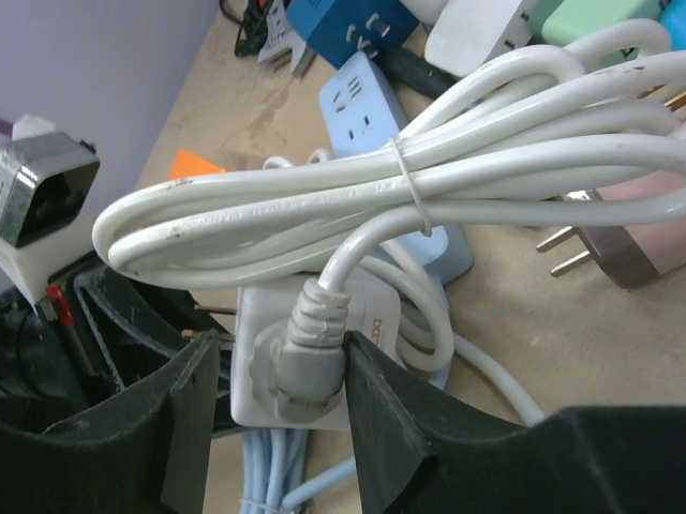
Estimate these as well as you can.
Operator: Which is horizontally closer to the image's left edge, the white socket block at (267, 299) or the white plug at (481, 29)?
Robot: the white socket block
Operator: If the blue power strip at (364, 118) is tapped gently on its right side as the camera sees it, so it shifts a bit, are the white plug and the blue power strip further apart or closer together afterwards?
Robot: further apart
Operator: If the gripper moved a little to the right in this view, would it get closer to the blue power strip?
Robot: yes
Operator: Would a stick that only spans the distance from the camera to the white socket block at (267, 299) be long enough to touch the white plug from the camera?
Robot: no
